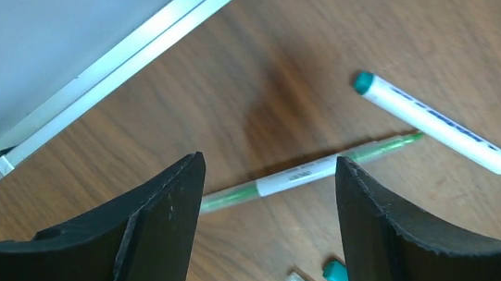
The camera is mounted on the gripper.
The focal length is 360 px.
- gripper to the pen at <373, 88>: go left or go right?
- Right
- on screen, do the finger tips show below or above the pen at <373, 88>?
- Below
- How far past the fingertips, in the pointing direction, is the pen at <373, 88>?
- Roughly 4.7cm
